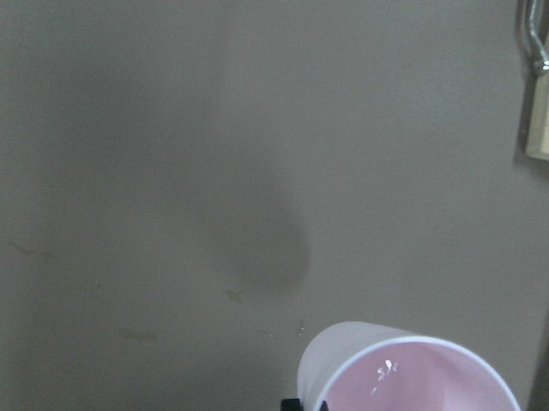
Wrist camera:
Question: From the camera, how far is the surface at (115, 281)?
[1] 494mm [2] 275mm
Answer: 2

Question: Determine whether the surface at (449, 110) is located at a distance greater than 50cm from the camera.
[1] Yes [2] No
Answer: 2

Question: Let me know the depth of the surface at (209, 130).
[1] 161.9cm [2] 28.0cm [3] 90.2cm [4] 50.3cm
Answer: 2

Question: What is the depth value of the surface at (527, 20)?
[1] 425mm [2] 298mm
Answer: 2

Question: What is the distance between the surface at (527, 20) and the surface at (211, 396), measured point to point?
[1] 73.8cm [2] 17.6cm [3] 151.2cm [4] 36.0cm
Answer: 4

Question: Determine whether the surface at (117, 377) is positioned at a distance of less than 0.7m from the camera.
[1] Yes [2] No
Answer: 1

